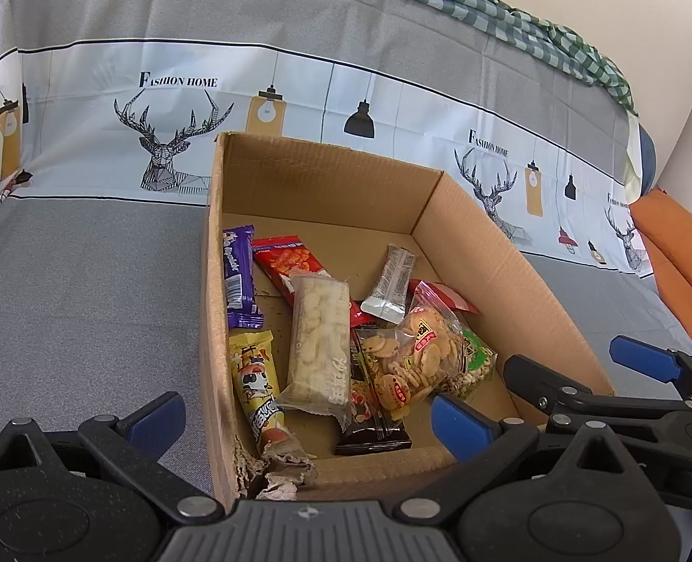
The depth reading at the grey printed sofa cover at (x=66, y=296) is 290 millimeters.
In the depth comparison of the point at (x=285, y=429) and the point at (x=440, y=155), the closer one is the point at (x=285, y=429).
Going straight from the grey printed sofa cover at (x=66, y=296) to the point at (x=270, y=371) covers 221 millimeters.
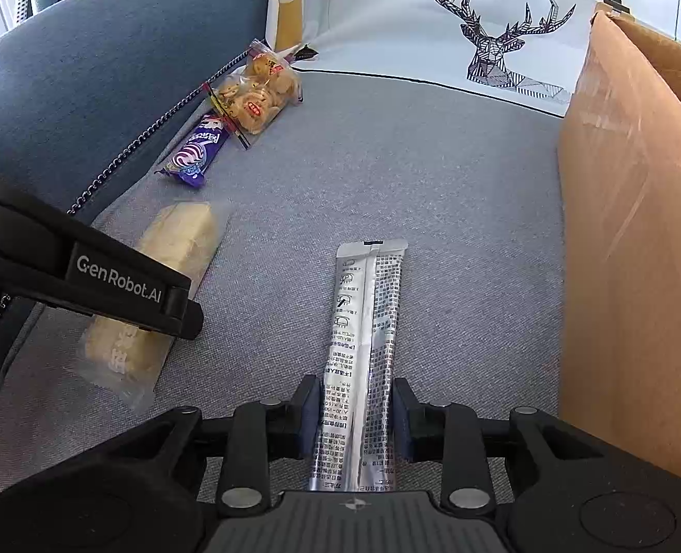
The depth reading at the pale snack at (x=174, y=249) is 195 millimeters.
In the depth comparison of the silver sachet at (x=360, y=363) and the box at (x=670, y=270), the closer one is the box.
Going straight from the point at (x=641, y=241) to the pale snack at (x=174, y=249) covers 215 millimeters.
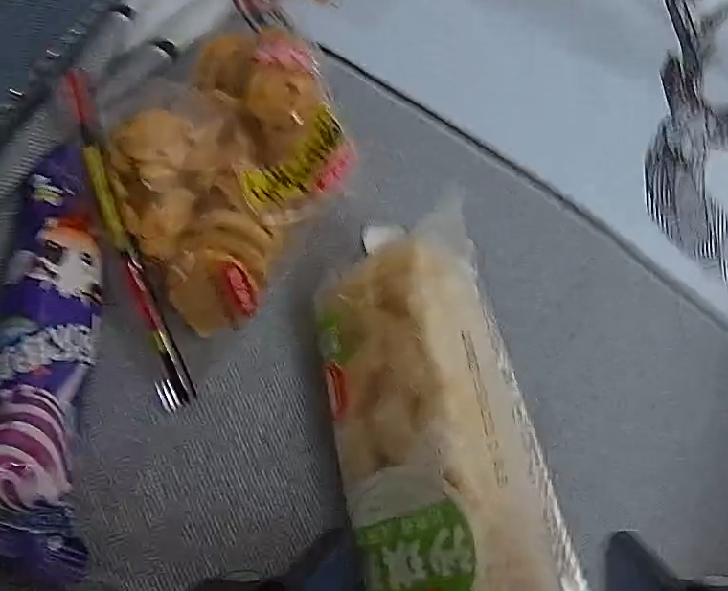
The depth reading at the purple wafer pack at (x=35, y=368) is 146 millimeters.
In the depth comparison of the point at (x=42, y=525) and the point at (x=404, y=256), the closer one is the point at (x=42, y=525).
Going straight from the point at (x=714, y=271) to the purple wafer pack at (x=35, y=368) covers 308 millimeters.
